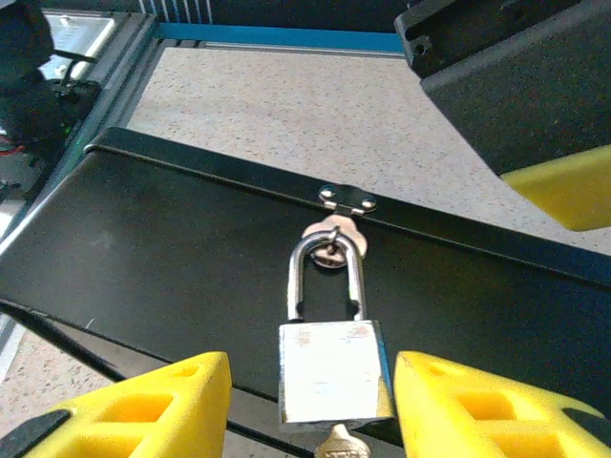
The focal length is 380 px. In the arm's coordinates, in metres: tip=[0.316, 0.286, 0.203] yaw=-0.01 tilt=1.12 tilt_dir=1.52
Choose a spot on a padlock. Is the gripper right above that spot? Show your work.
Padlock: at (334, 363)
Going straight down, the gripper lands at: (312, 373)
Offset right in the picture ≈ 0.006 m
Offset up in the picture ≈ 0.003 m
Picture right, in the arm's axes = (cos(yaw), sin(yaw)) = (cos(-0.01), sin(-0.01)) = (1.000, -0.010)
Picture up, in the arm's axes = (-sin(yaw), cos(yaw)) = (0.010, 1.000)
Move = offset right · picture right + offset up · picture up = 0.006 · (1.000, -0.010) + 0.003 · (0.010, 1.000) = (0.006, 0.003) m
Target = tip + move = (0.316, 0.286) + (0.006, 0.003) = (0.322, 0.289) m
Distance to move = √(0.006² + 0.003²) = 0.007 m
Lined up (within 0.02 m)? 0.007 < 0.02, so yes
